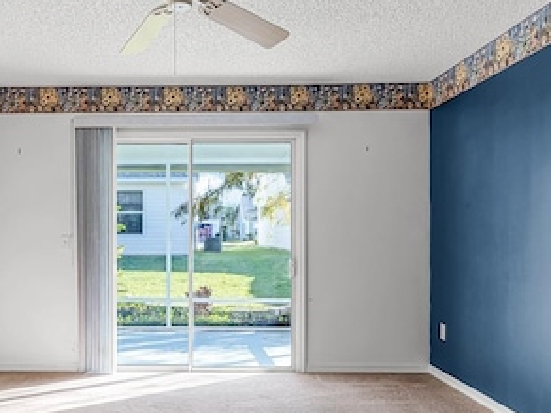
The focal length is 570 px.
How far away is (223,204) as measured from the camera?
502 cm

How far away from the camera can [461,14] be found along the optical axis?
350cm

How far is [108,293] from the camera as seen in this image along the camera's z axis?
15.1 ft

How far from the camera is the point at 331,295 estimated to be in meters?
4.86

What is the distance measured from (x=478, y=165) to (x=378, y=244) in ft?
3.56

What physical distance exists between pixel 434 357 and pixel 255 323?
164cm

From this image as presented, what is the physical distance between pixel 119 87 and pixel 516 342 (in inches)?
138

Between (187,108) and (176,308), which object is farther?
(176,308)

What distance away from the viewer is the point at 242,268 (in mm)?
5168

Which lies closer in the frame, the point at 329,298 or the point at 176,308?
the point at 329,298

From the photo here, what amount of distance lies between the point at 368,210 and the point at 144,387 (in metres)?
2.35

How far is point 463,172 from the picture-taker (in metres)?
4.43

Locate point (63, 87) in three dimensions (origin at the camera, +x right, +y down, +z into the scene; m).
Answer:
(-1.82, -1.01, 4.67)

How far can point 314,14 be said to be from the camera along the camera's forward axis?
3.33 m

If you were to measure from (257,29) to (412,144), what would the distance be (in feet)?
8.62

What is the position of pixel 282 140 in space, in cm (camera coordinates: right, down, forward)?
(3, -55, 491)

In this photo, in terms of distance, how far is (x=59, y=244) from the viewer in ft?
15.1

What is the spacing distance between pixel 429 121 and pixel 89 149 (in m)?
2.87

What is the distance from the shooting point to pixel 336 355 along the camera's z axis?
484 cm

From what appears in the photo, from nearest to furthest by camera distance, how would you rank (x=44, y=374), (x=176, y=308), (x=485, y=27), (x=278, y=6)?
1. (x=278, y=6)
2. (x=485, y=27)
3. (x=44, y=374)
4. (x=176, y=308)

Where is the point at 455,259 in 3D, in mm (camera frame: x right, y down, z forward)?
(1329, 413, 4514)

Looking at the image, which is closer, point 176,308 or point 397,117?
point 397,117

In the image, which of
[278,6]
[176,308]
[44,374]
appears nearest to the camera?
[278,6]
